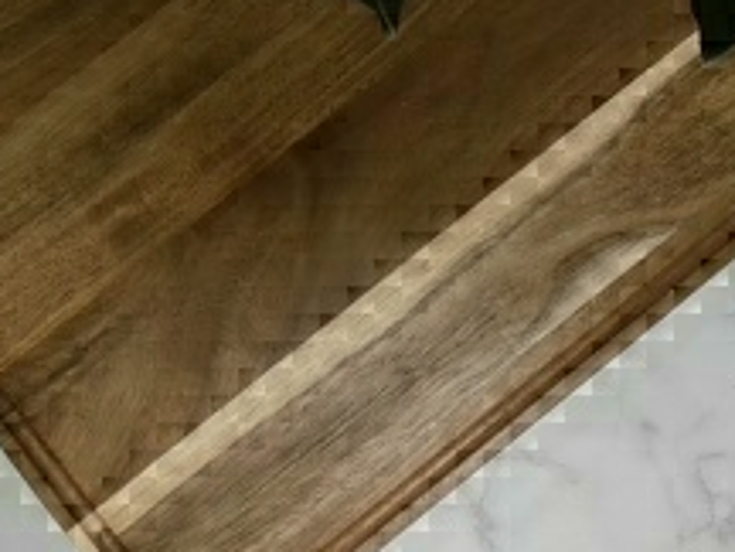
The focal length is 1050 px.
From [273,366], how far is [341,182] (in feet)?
0.28

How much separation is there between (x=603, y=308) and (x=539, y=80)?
0.349 feet

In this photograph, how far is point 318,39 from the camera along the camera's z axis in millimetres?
472

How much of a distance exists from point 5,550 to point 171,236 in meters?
0.16

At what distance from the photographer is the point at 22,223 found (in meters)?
0.47

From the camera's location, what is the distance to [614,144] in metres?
0.47

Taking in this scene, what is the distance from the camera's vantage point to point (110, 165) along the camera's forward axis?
1.532 feet

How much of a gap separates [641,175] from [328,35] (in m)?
0.15

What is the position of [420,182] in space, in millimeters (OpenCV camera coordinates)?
(24, -42, 469)

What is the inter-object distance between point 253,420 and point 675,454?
0.19 m

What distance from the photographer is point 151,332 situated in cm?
46.3

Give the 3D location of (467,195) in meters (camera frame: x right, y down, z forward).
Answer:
(0.045, -0.036, 0.469)

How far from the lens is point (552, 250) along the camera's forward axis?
47.0cm

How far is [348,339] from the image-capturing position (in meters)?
0.46

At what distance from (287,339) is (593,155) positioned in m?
0.16

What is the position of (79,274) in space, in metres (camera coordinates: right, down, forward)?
(-0.127, -0.001, 0.464)

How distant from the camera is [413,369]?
465mm

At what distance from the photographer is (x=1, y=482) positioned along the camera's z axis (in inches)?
18.51
